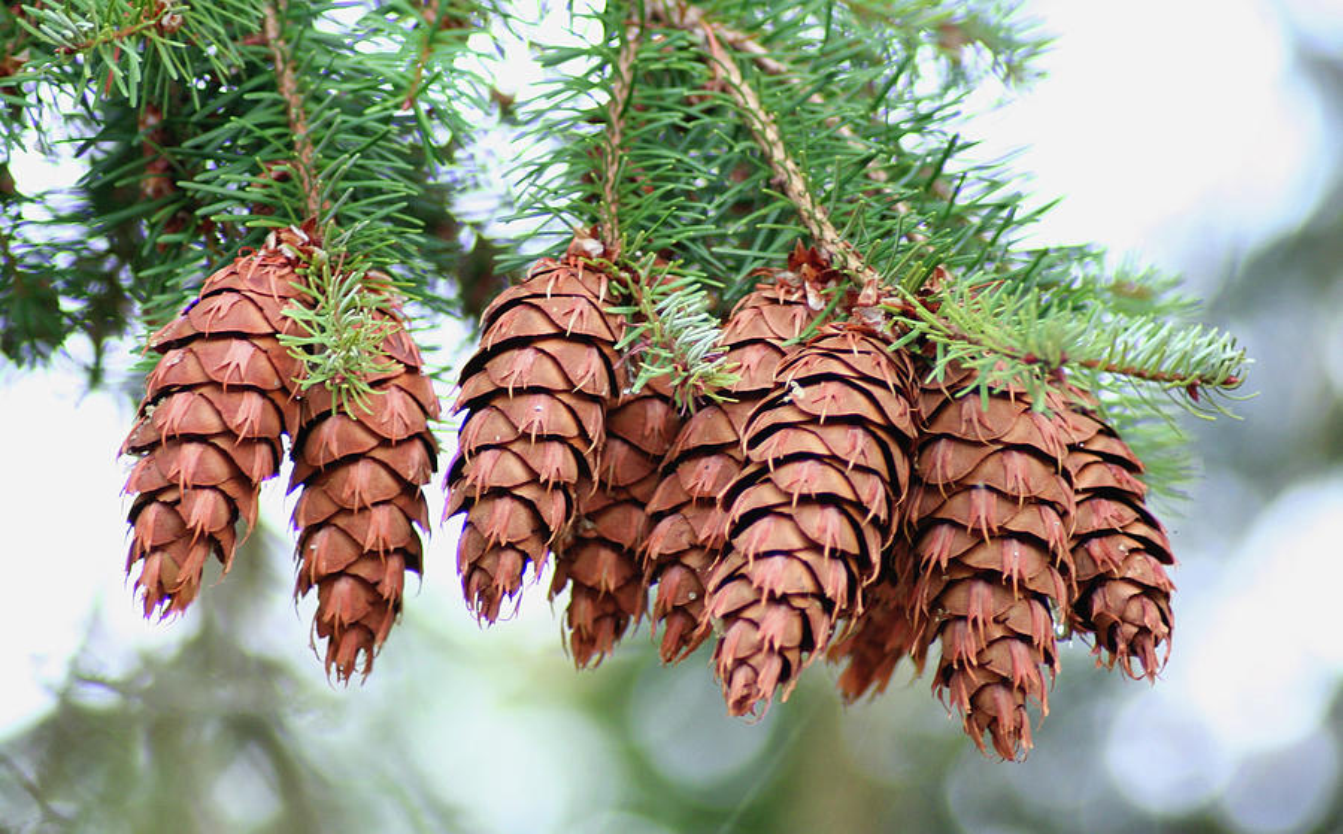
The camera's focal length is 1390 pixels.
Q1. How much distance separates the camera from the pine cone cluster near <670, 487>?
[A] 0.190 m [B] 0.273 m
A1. [B]

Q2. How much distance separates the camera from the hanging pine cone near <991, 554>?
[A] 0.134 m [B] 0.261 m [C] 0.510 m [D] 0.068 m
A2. [B]

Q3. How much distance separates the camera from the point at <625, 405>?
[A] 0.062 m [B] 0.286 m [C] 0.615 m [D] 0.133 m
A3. [B]

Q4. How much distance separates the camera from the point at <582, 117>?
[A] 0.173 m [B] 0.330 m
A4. [B]

